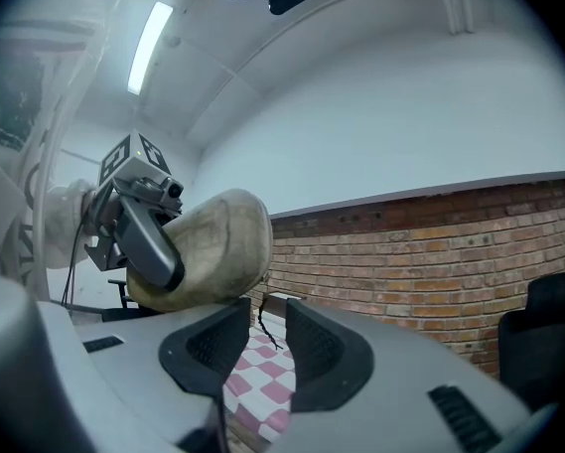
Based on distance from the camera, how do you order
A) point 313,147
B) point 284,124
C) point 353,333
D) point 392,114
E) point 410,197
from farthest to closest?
point 284,124
point 313,147
point 392,114
point 410,197
point 353,333

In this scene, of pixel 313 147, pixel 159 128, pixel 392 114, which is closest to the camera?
pixel 392 114

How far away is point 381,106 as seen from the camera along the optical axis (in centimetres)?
69.0

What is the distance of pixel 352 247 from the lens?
0.778m

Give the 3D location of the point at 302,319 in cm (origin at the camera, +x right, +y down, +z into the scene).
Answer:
(1.3, 5.8, 8.6)

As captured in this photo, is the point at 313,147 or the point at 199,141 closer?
the point at 313,147

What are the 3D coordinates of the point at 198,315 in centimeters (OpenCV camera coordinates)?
(-4.7, 5.0, 6.9)

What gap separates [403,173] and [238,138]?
196.9 cm

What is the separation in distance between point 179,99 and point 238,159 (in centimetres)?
164.5

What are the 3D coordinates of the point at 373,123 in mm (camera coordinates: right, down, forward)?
(541, -597, 712)

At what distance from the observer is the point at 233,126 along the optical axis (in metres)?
2.152

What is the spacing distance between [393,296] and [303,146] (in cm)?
107.7

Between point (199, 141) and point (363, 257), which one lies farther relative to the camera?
point (199, 141)

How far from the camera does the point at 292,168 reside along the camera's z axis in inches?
41.03

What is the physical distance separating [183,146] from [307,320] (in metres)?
3.316

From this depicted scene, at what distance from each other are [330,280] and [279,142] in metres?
1.163

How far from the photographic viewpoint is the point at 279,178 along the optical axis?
3.630 ft

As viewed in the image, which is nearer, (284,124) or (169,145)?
(284,124)

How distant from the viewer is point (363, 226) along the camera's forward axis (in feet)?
2.509

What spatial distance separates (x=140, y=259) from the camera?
8.0 centimetres

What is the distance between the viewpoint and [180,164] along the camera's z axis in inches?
90.37

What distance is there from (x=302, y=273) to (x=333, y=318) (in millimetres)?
888

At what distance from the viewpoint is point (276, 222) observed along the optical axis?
1180 millimetres
